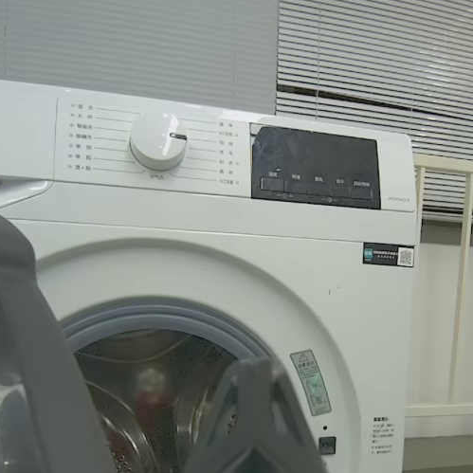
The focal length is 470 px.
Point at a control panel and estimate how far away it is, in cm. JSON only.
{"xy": [316, 164], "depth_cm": 49.5}
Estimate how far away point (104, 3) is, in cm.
109.7
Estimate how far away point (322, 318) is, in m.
0.490
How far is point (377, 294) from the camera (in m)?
0.511
